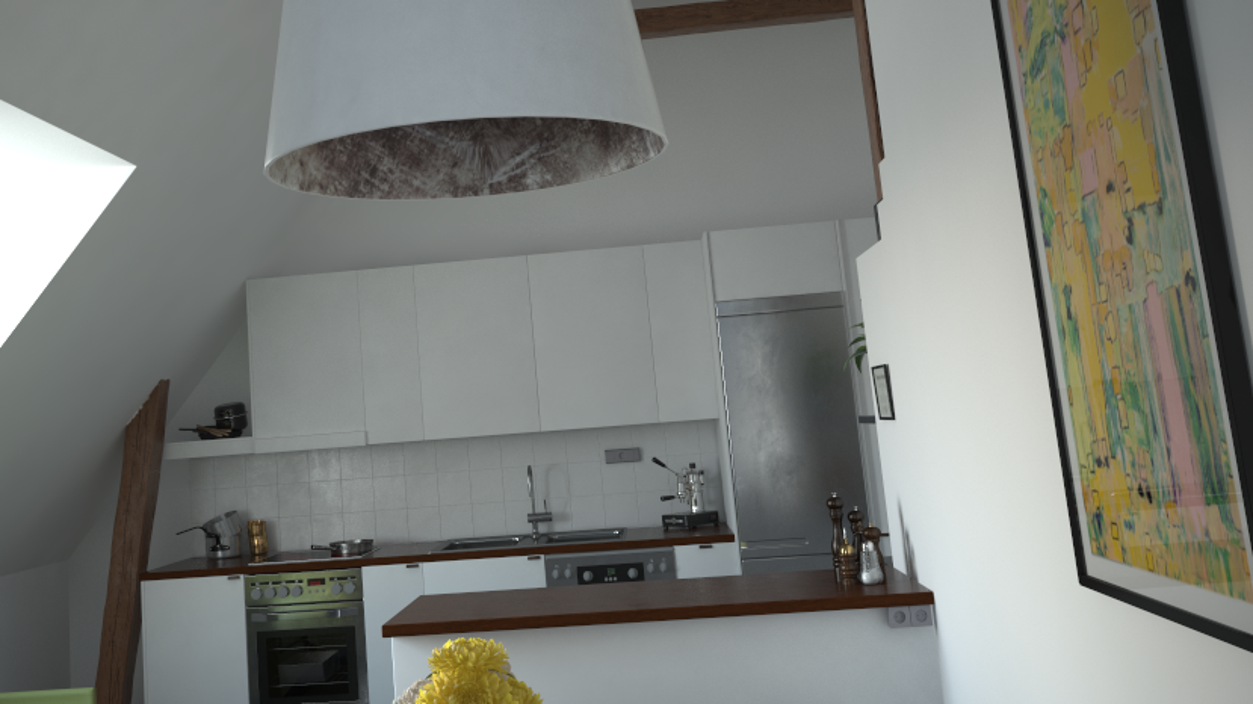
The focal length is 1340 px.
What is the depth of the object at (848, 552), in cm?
432.7
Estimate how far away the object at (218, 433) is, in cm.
720.9
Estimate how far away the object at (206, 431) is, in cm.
725.6
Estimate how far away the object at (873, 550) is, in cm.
434.5
